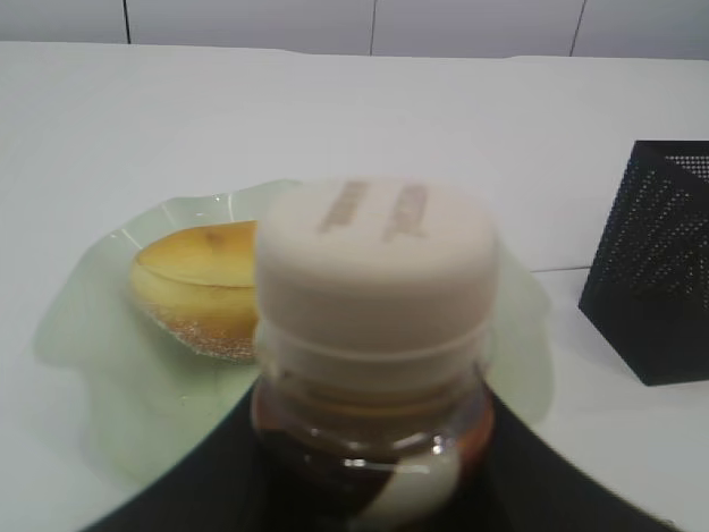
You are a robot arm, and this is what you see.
the spot at pixel x=600, y=500 camera range - 6.9 centimeters
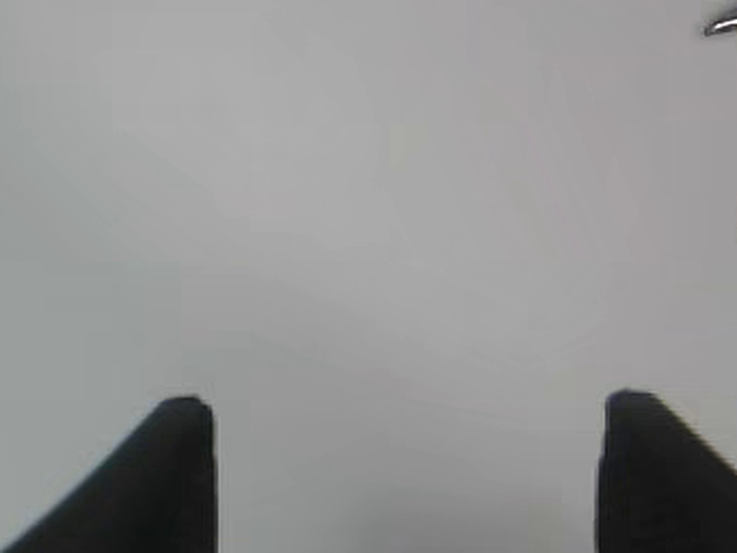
the spot at pixel x=496, y=230 camera range - 38.6 centimeters
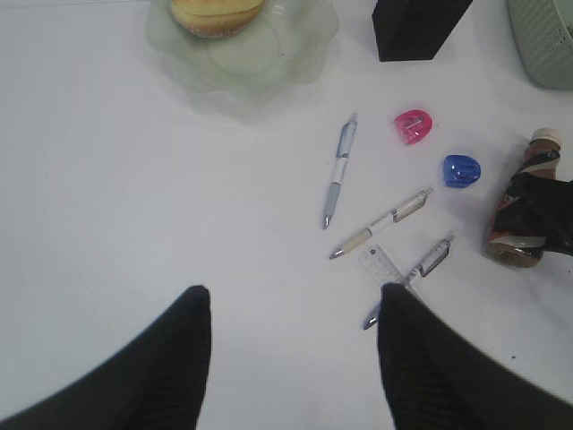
the spot at pixel x=271, y=250 camera range - 48.4 centimeters
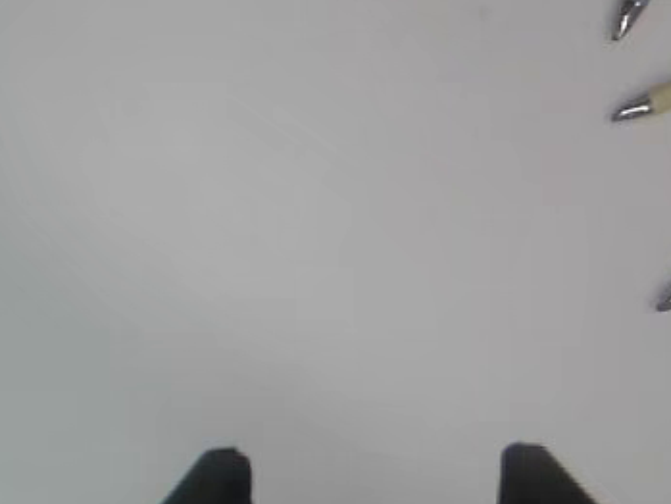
the spot at pixel x=631, y=93 camera range - 39.8 centimeters
